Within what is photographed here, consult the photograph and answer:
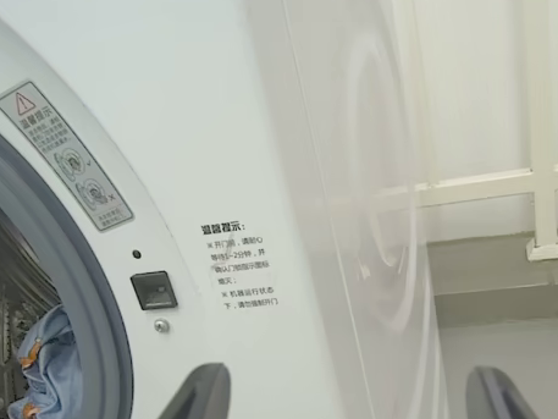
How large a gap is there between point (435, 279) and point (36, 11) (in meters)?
0.89

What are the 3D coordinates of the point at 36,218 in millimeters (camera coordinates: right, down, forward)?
(-130, 6, 328)

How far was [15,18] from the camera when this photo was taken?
275 millimetres

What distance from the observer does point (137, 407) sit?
36.7 centimetres

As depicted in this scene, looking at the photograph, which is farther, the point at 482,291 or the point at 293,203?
the point at 482,291

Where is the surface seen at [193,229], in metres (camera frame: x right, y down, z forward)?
(-0.041, 0.010, 0.286)

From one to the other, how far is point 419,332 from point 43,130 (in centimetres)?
38.2

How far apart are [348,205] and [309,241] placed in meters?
0.07

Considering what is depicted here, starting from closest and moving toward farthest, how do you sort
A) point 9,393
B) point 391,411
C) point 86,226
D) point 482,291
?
point 86,226, point 391,411, point 9,393, point 482,291

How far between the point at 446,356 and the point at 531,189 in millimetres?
327

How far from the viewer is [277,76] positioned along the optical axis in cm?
27.0

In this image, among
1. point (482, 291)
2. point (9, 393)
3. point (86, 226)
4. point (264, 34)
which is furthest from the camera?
point (482, 291)

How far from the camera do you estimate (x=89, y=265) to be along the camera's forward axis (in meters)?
0.34

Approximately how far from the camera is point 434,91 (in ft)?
3.39

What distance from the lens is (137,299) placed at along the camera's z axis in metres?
0.34

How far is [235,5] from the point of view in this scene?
248 mm

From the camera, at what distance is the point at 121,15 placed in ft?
0.86

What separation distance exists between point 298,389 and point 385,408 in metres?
0.12

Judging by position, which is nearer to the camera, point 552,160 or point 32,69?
point 32,69

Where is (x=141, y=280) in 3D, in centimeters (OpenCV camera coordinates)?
(-7.5, 3.9, 32.6)

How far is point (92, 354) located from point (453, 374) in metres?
0.66

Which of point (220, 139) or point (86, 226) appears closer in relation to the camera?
point (220, 139)

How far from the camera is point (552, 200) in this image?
1001 mm
